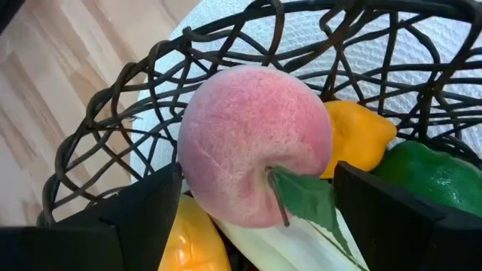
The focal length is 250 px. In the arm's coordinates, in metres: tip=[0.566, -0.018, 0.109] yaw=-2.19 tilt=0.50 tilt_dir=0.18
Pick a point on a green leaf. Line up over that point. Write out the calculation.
Green leaf: pixel (307, 199)
Where the gripper would land: (263, 177)
Offset right in the image ≈ 0.020 m
Offset up in the image ≈ -0.006 m
Image right, in the arm's axes = (cos(yaw), sin(yaw)) = (cos(-2.19), sin(-2.19)) = (-0.580, -0.814)
Image up, in the arm's axes = (-sin(yaw), cos(yaw)) = (0.814, -0.580)
Move = offset right × image right + offset up × image up = 0.020 × (-0.580, -0.814) + (-0.006) × (0.814, -0.580) = (-0.016, -0.013) m
Target = tip + move = (0.566, -0.018) + (-0.016, -0.013) = (0.550, -0.031) m
Length of the move = √((-0.016)² + (-0.013)²) = 0.021 m
Lined up before moving (within 0.02 m)? 0.021 ≥ 0.02, so no
